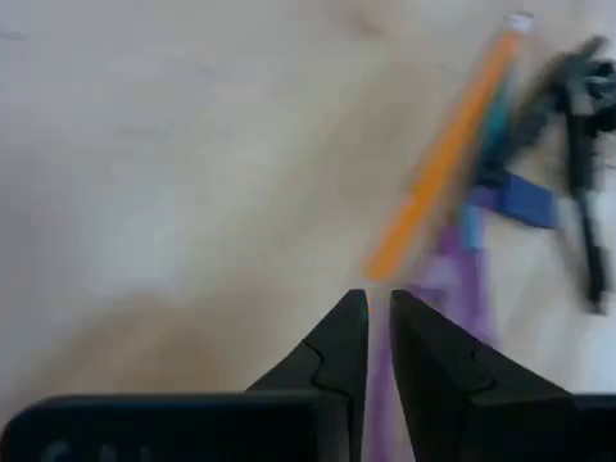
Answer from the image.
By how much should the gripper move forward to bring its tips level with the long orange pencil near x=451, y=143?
0.093 m.
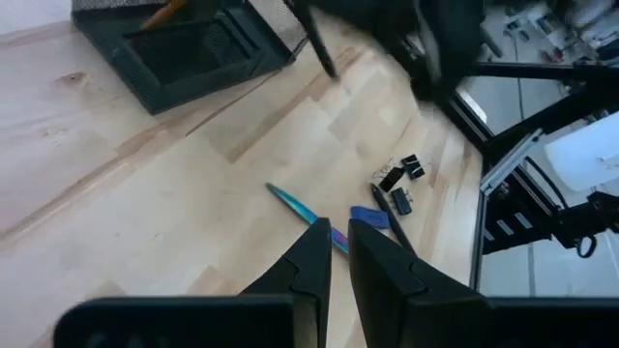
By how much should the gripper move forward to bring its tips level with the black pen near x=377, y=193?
0.249 m.
